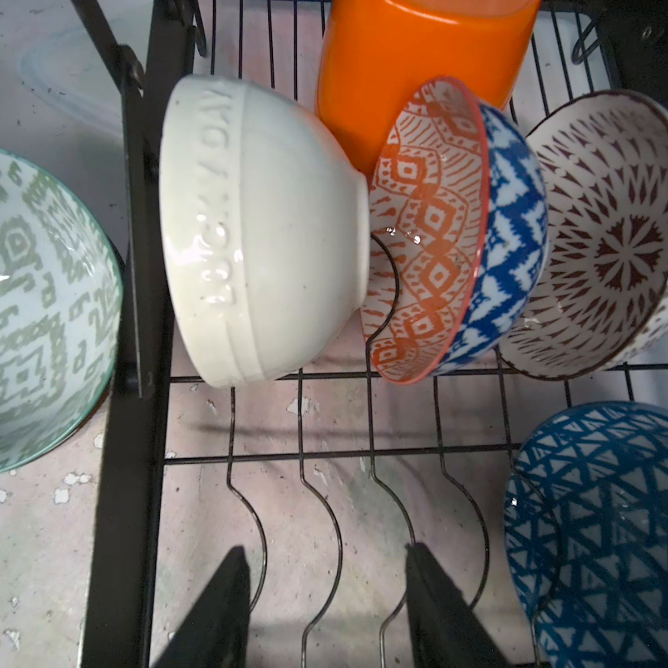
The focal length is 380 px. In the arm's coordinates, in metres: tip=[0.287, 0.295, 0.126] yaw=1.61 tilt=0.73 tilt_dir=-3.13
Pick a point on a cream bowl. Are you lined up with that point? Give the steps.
Cream bowl: at (260, 231)
Spot straight below the gripper: (315, 509)
Gap right in the picture ≈ -0.017 m
Gap up in the picture ≈ 0.085 m
Picture right, in the arm's axes = (cos(yaw), sin(yaw)) = (cos(1.61), sin(1.61)) = (-0.039, 0.999)
Picture up, in the arm's axes = (-sin(yaw), cos(yaw)) = (-0.999, -0.039)
Move = gap right · picture right + gap up · picture up = -0.017 · (-0.039, 0.999) + 0.085 · (-0.999, -0.039) = (-0.084, -0.020) m
New position = tip + move = (0.287, 0.295) + (-0.084, -0.020) = (0.203, 0.275) m
Distance to move = √((-0.084)² + (-0.020)²) = 0.086 m
Lined up (within 0.02 m)? 0.086 ≥ 0.02, so no
